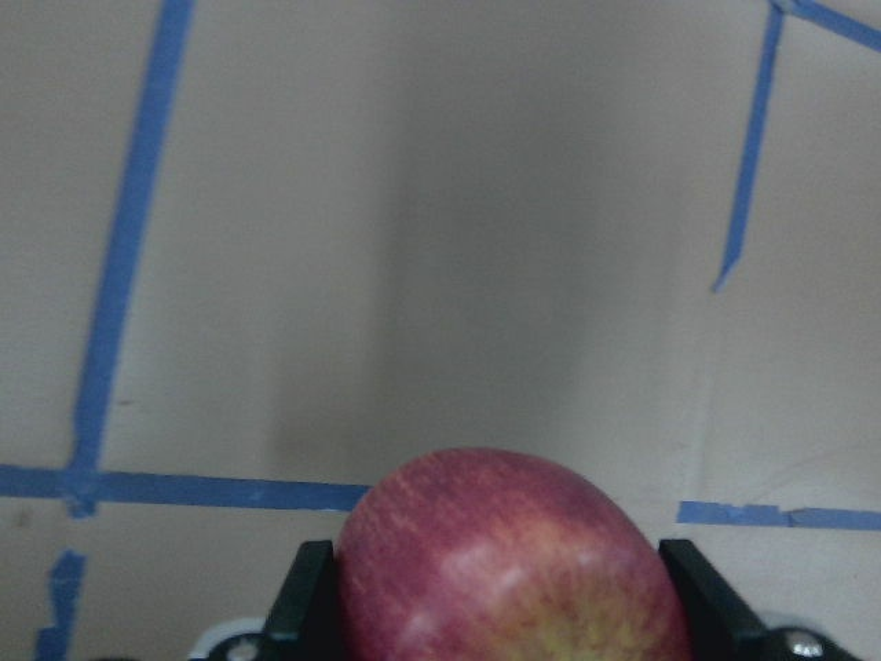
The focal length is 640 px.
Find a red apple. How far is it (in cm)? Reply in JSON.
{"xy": [482, 554], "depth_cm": 12.7}
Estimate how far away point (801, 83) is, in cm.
29.8
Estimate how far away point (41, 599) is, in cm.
20.2
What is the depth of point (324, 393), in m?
0.230
